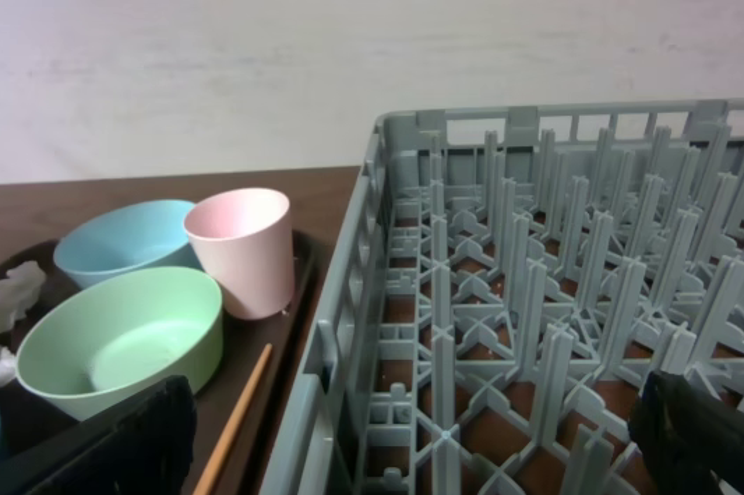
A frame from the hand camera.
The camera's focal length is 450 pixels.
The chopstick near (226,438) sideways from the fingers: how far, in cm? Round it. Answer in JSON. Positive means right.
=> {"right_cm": -11}
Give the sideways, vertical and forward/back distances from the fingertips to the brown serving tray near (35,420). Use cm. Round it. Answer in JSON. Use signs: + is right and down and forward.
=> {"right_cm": -24, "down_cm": 15, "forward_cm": 14}
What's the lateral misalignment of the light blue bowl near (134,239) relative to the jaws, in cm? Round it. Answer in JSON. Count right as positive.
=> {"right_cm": -26}
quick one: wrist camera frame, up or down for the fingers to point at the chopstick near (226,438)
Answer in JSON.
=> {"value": "down"}
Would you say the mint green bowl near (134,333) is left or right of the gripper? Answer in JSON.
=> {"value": "left"}
